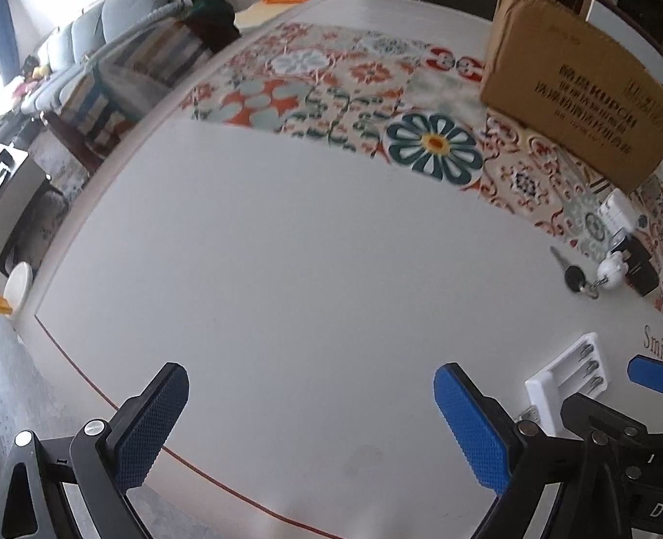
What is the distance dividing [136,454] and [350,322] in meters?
0.139

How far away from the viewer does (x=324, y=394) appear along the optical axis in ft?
0.531

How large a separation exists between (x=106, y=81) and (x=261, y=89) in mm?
242

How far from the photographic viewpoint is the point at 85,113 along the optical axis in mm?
258

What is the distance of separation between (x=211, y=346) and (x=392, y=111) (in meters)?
0.257

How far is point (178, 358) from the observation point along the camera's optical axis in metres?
0.171

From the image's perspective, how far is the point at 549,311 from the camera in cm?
17.6

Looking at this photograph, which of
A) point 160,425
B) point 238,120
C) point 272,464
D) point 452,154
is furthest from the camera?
point 238,120

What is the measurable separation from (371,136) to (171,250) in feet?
0.624

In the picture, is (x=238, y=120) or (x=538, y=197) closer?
(x=538, y=197)

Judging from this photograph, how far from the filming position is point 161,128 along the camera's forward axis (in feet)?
0.873

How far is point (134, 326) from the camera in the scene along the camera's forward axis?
17.9cm

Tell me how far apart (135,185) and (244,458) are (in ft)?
0.833

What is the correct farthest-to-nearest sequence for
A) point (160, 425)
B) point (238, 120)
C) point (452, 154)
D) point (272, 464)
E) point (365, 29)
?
point (365, 29) → point (238, 120) → point (452, 154) → point (272, 464) → point (160, 425)

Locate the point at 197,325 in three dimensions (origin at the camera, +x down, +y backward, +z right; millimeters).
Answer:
(36, -180, -88)

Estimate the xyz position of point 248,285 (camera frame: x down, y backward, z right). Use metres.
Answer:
(0.010, -0.190, -0.054)

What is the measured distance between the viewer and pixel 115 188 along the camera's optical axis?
0.235 meters

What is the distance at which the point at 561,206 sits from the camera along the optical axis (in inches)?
8.36

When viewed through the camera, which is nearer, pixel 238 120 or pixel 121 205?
pixel 121 205

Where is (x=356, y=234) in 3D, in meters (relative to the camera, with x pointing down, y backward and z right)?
(-0.024, -0.203, 0.017)

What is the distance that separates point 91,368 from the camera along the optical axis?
16.6 cm

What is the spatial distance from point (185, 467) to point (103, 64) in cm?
49.5

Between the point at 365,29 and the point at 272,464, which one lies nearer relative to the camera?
the point at 272,464
